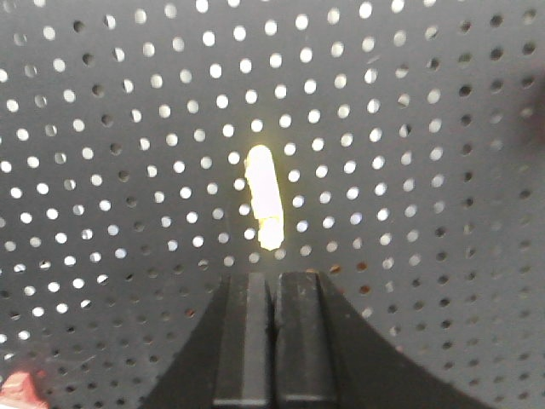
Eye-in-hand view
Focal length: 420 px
**What's the camera depth reading for pixel [237, 120]? [millimeters]**
229 millimetres

**Estimate the distance between the camera and pixel [376, 286]. [millimeters]**
263 millimetres

**Pixel [480, 65] to pixel [14, 147], how far? [millimeters]**
255 millimetres

**Quick one: depth of pixel [196, 172]? [millimeters]**
239 millimetres

**how far away is pixel [14, 147] from the camera in this shot
[millimeters]**
236 millimetres

**Tell me: pixel [459, 37] or pixel [298, 227], which is nearer the camera?**
pixel [459, 37]

**What's the range from the camera to pixel [480, 65]? [millimeters]**
221 millimetres

